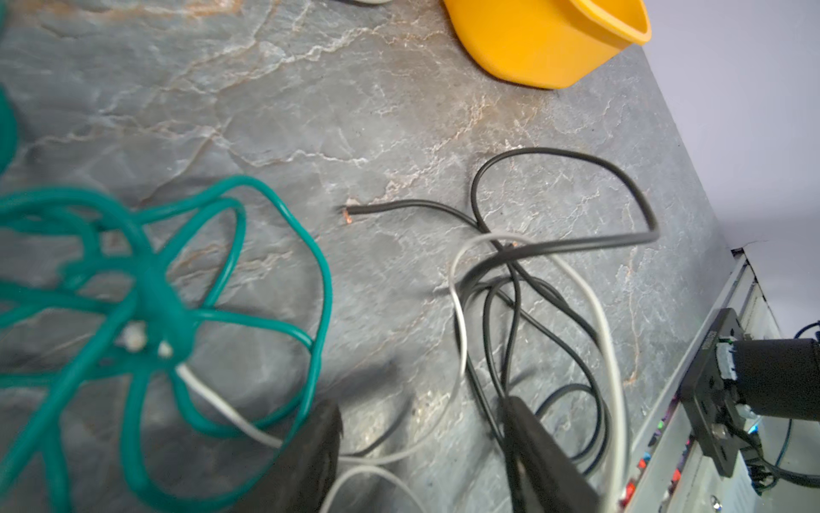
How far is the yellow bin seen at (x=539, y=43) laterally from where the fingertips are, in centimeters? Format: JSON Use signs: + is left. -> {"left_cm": -7.8}
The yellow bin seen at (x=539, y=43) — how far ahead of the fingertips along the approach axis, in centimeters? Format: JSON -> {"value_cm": 14.7}
